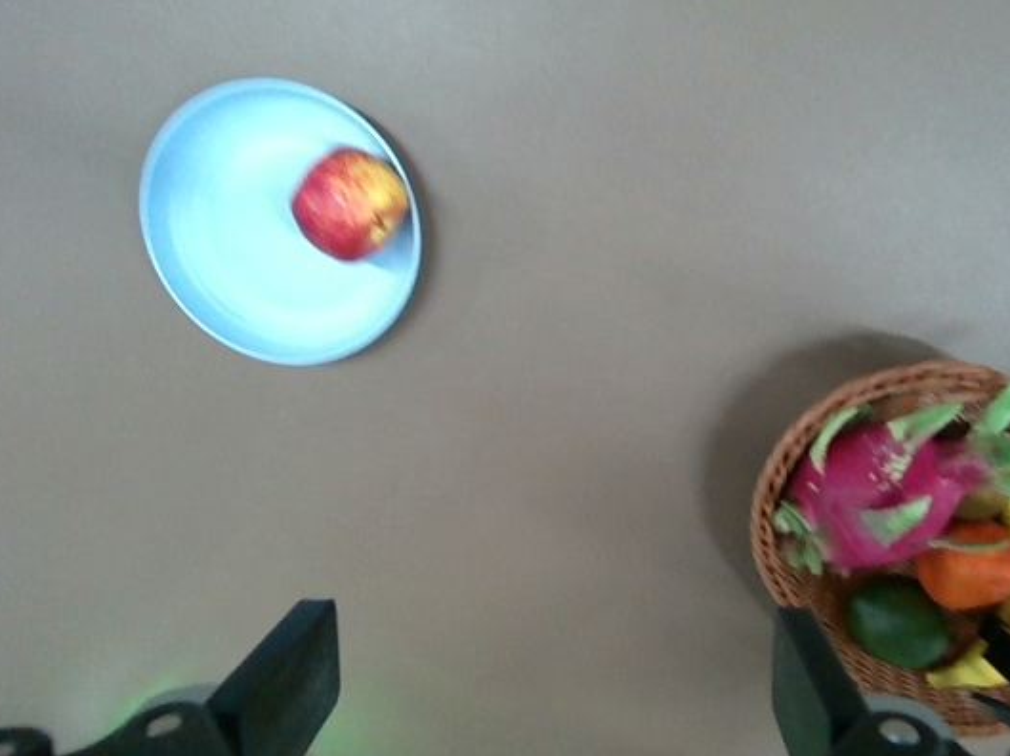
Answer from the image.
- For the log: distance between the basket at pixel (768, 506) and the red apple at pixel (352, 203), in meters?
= 0.344
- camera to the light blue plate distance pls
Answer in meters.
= 0.550
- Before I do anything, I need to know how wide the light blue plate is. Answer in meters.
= 0.203
